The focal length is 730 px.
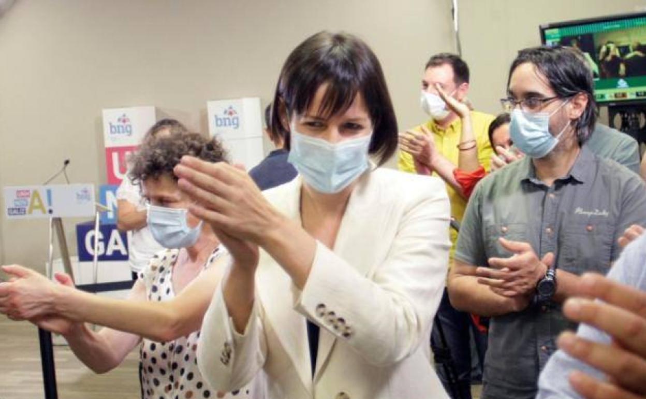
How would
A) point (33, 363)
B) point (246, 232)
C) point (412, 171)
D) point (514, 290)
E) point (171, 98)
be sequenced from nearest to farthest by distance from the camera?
point (246, 232) → point (514, 290) → point (412, 171) → point (33, 363) → point (171, 98)

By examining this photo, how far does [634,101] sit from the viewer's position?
4.37m

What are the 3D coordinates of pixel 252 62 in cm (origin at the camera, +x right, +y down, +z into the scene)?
(-64, -123, 656)

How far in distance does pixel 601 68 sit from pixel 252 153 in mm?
3008

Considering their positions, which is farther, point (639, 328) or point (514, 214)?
point (514, 214)

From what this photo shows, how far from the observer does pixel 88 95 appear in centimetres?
696

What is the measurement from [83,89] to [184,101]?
106cm

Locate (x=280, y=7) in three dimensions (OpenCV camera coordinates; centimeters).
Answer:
(-38, -170, 643)

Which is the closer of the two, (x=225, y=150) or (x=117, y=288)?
(x=225, y=150)

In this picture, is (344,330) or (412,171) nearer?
(344,330)

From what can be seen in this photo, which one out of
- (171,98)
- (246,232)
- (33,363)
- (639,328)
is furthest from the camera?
(171,98)

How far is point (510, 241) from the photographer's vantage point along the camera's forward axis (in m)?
1.76

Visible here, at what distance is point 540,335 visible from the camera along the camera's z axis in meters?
1.85

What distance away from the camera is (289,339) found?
4.13 ft

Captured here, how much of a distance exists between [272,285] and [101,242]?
5013 mm

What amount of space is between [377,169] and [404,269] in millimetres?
256

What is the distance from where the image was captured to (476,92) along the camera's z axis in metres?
5.89

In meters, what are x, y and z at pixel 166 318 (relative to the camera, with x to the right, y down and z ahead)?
(-0.35, 0.27, 1.62)

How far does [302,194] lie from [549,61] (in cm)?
104

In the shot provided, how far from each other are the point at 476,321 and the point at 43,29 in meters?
5.73

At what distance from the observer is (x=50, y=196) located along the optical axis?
469 centimetres

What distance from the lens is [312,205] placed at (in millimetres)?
1397

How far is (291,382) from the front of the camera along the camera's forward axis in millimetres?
1248
